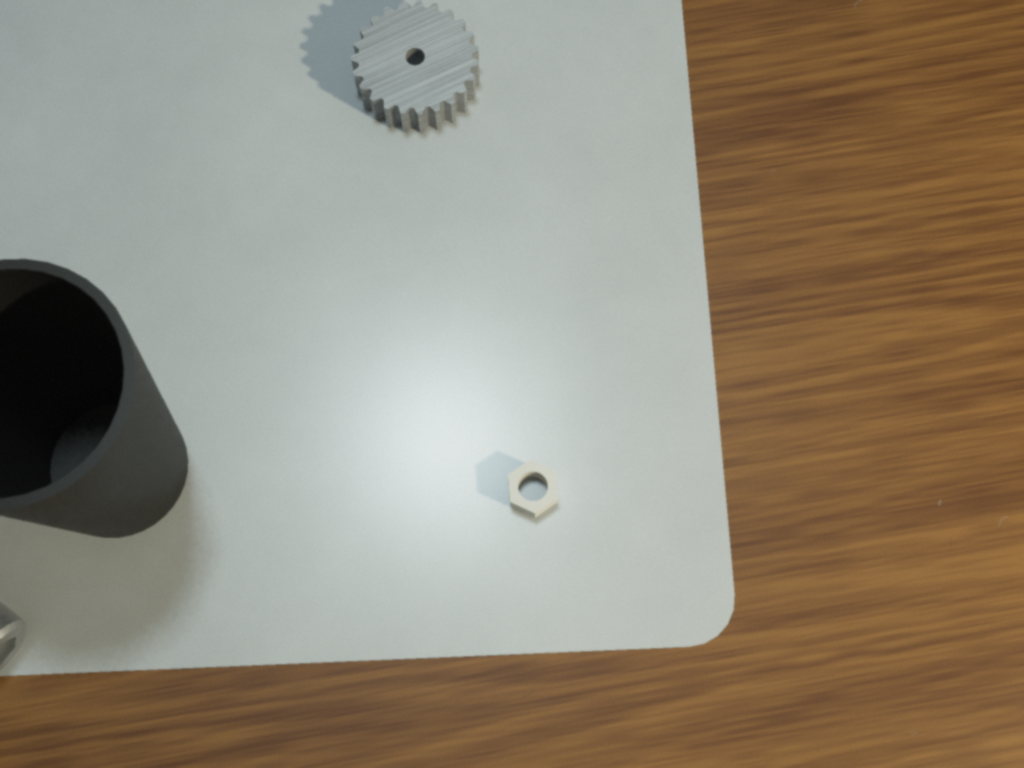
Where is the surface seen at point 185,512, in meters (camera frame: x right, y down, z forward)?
(-0.111, 0.044, 0.445)

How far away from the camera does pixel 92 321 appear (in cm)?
38.0

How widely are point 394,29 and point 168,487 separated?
7.31 inches

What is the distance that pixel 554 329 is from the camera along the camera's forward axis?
464 mm

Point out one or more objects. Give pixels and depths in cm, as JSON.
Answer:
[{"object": "cup", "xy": [77, 409], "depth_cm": 44.5}, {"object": "gear", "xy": [416, 66], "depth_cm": 47.6}]

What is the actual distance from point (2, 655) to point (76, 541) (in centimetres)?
4.3

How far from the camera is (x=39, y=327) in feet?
1.28

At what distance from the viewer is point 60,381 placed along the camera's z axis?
424 mm

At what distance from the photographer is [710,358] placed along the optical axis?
0.46 metres

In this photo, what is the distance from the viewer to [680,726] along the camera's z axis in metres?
0.43

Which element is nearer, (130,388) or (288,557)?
(130,388)

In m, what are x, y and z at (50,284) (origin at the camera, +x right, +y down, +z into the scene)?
(-0.128, -0.028, 0.363)

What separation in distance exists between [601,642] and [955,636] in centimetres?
11.8

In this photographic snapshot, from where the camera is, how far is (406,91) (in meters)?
0.47

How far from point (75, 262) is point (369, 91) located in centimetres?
12.2

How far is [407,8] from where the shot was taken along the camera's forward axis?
482 mm

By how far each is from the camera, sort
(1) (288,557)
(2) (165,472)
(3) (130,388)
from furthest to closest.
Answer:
(1) (288,557), (2) (165,472), (3) (130,388)

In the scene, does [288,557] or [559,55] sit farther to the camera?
[559,55]
